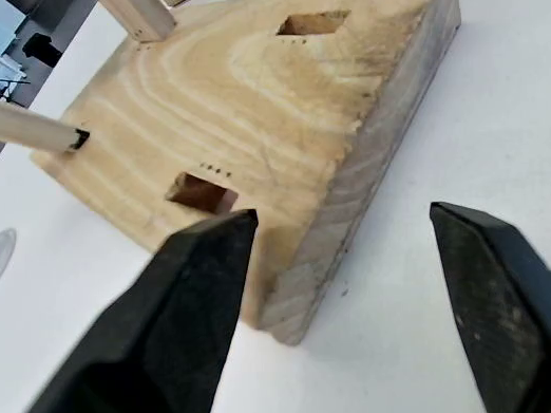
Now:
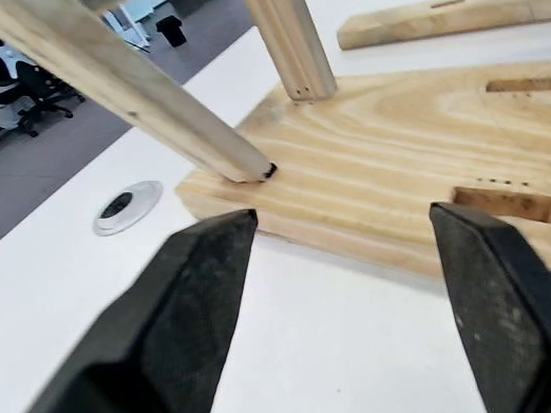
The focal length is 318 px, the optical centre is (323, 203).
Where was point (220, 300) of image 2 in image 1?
on the gripper
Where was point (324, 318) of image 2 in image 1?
hidden
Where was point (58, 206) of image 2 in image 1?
out of view
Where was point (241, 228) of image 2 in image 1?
on the gripper
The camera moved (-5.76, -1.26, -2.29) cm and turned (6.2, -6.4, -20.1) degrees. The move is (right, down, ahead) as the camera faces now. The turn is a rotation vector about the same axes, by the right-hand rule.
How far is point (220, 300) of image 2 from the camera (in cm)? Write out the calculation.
Same point in image 1: it moves with the camera, so can't triangulate
Depth ≈ 7.4 cm
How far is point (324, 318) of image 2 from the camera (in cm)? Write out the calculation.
Same point in image 1: hidden, so can't triangulate
Depth ≈ 16.1 cm
